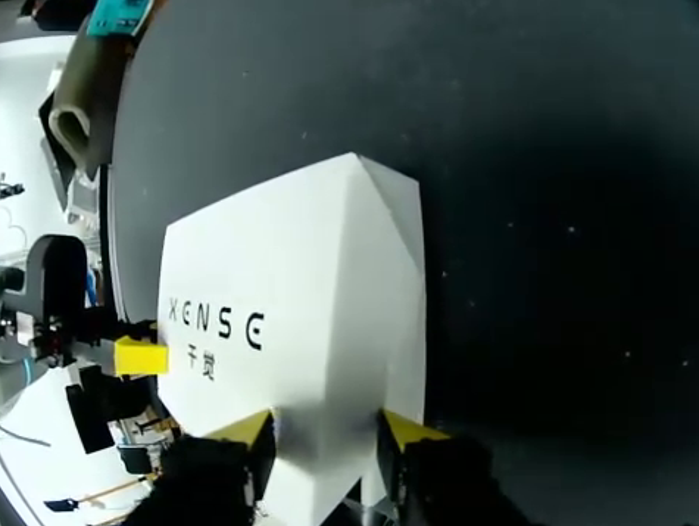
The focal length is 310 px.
Kindly provide the distance between the spot at (202, 428) and the spot at (489, 314). (Unit: millimeters) -> 162 millimeters
What's the camera depth reading for the spot at (202, 428)? (Unit: millimeters) -> 144 millimeters
From where this photo was taken, how far away is the spot at (489, 314)? (Unit: millimeters) -> 114 millimeters
